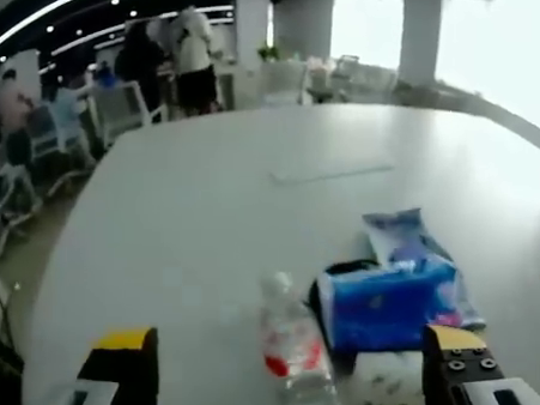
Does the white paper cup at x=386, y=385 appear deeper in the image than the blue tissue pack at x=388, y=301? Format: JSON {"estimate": false}
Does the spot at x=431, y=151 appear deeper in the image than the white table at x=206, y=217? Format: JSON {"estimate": true}
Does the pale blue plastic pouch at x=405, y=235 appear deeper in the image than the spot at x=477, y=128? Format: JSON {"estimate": false}
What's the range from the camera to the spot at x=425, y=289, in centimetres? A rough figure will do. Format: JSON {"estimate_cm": 20}
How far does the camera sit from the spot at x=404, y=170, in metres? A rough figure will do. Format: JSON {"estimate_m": 0.52}
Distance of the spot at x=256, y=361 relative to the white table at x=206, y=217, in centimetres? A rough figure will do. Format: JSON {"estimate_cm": 24}
